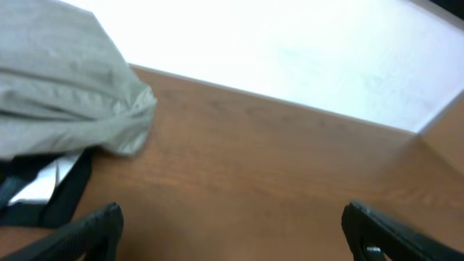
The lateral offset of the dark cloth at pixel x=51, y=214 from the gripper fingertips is 7.3in left.
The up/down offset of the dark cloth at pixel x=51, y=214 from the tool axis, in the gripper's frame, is 4.3in down.
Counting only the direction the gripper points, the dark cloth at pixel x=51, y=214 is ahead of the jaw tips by 4.1in.
